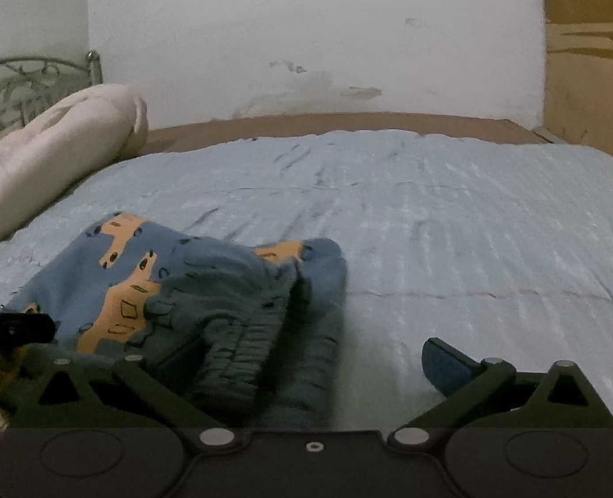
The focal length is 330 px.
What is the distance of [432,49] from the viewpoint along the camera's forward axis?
113.3cm

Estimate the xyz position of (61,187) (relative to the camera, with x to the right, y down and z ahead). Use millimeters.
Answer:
(-544, -141, 581)

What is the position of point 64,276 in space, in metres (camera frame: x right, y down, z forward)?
(-0.185, 0.019, 0.204)

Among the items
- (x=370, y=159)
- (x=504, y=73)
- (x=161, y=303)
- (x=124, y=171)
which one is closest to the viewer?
(x=161, y=303)

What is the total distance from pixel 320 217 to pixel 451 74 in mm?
1254

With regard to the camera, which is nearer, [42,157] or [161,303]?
[161,303]

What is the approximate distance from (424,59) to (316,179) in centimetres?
113.2

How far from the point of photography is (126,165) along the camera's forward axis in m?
0.675

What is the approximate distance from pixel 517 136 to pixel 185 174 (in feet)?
3.171

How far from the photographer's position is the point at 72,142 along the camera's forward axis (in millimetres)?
593

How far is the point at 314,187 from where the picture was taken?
399 mm

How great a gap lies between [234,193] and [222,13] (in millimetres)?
1352

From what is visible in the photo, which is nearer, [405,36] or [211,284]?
[211,284]

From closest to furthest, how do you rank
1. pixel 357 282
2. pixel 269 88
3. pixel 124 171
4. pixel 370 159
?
pixel 357 282
pixel 370 159
pixel 124 171
pixel 269 88

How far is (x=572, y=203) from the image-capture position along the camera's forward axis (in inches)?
12.23

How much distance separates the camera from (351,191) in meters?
0.373

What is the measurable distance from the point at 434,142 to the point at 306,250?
406 millimetres

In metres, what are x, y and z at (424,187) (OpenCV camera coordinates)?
(0.137, -0.072, 0.364)

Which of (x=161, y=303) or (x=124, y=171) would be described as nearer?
(x=161, y=303)

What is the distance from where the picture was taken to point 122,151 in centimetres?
86.8

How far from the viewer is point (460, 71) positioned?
1.147m

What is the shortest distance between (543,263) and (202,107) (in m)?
1.650

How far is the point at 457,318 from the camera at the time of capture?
17.1 centimetres
